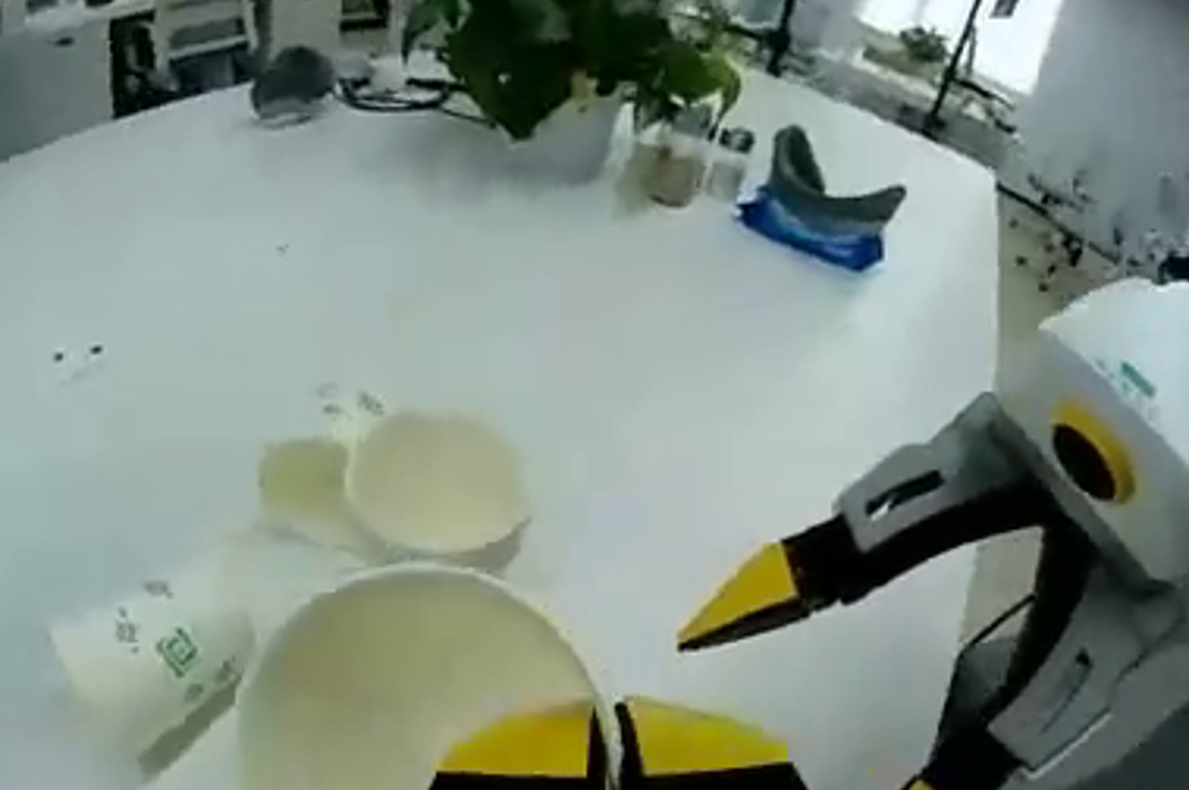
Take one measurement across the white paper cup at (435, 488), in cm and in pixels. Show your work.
Actual size ~ 7.1 cm
Endpoints: (345, 480), (526, 497)
Size in the image = sqrt((526 - 345)**2 + (497 - 480)**2) = 182 px
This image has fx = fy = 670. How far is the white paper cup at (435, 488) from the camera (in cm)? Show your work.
Depth = focal length * actual size / size in the image = 670 * 7.1 / 182 = 26.1 cm
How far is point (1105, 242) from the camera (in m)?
3.430
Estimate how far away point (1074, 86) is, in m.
3.754
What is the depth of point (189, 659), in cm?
21.6
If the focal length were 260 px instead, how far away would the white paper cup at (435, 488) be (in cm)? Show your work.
Depth = focal length * actual size / size in the image = 260 * 7.1 / 182 = 10.1 cm
